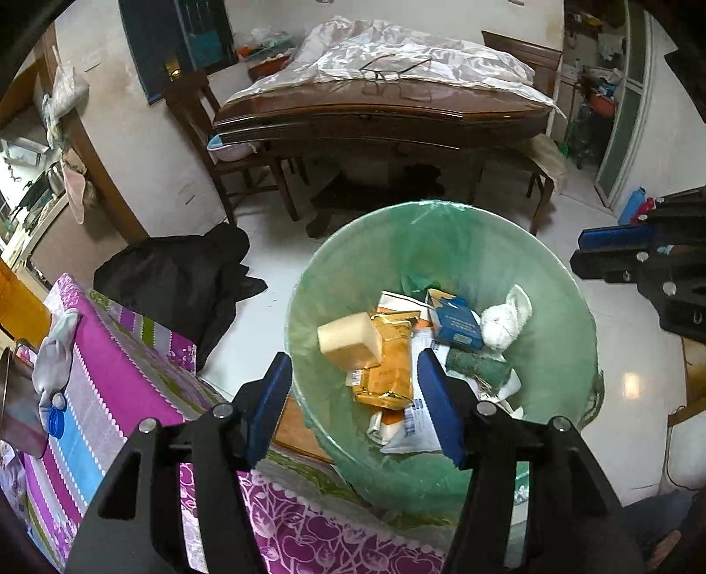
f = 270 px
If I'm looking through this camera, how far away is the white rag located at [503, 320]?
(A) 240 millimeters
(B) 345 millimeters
A
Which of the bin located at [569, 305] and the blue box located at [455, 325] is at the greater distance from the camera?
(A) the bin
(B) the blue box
B
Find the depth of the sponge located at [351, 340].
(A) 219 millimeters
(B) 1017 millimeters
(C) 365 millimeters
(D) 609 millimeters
A
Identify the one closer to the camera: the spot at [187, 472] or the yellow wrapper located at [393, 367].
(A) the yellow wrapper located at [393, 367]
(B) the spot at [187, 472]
B
